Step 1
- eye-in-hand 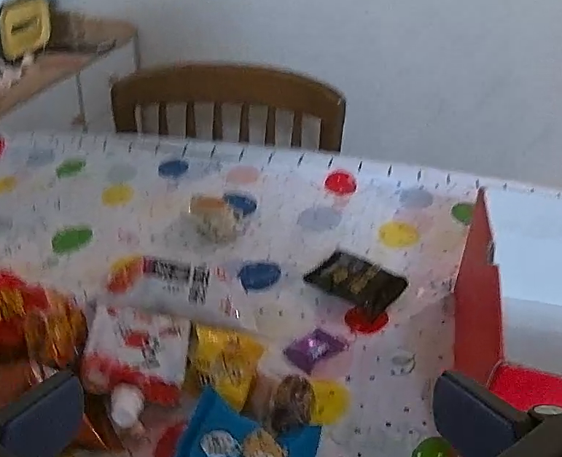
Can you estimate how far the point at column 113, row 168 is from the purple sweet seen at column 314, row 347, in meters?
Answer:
0.398 m
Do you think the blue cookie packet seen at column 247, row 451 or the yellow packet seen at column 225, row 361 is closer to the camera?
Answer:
The blue cookie packet
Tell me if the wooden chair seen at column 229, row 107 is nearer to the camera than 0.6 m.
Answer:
No
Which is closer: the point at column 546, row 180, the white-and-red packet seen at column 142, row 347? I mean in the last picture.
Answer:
The white-and-red packet seen at column 142, row 347
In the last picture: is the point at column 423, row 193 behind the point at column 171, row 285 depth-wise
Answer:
Yes
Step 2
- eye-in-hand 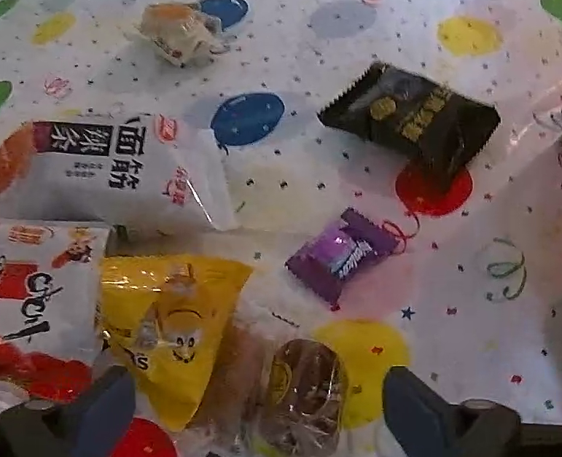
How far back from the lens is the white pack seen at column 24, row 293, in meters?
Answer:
0.194 m
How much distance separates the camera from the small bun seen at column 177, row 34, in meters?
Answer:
0.314 m
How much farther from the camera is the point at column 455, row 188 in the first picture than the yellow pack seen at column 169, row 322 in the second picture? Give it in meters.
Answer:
0.466 m
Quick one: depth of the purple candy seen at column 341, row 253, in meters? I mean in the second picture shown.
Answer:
0.226 m
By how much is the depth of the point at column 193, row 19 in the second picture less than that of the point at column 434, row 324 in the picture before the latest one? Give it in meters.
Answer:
0.118 m
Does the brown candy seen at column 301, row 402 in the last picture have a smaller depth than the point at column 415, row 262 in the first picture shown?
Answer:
Yes
